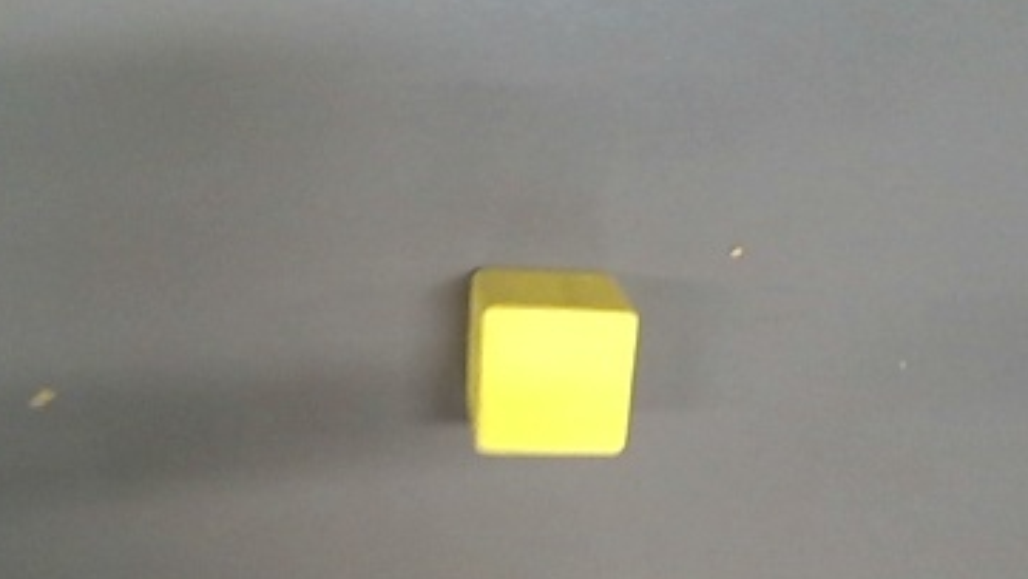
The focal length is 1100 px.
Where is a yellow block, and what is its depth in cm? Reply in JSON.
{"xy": [555, 333], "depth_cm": 35.2}
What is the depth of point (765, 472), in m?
0.430
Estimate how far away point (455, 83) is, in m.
0.357
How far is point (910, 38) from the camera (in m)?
0.368
